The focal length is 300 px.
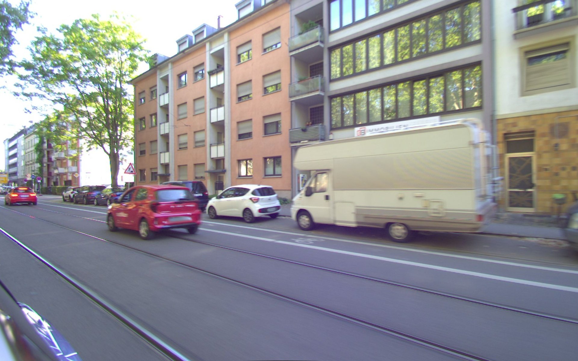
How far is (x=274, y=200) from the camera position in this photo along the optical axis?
495 inches

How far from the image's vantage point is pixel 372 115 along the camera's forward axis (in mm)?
16343

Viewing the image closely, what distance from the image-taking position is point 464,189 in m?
6.73

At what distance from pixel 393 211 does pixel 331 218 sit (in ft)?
6.64

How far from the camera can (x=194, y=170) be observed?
2728cm

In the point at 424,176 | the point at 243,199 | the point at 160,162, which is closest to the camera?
the point at 424,176

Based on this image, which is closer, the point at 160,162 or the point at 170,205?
the point at 170,205

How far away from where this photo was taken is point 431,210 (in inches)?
284

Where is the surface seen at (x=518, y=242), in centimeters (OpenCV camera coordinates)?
(594, 154, 761)

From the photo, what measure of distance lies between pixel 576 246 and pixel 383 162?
4138 mm

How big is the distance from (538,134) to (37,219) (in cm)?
2260

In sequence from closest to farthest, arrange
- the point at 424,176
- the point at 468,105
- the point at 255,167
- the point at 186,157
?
the point at 424,176 < the point at 468,105 < the point at 255,167 < the point at 186,157

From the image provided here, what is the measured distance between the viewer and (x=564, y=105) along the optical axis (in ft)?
36.6

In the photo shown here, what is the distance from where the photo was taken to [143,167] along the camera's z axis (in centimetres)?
3376

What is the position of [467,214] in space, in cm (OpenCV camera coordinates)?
(409, 76, 672)

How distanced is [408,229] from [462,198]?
1474 millimetres

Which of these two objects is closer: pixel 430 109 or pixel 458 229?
pixel 458 229

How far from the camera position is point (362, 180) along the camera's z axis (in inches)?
335

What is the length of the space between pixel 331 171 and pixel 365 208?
155 centimetres

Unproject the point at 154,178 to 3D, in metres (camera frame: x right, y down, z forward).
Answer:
(-14.35, -0.10, 33.11)

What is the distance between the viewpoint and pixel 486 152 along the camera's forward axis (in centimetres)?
655

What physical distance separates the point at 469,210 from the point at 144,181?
33.2 metres
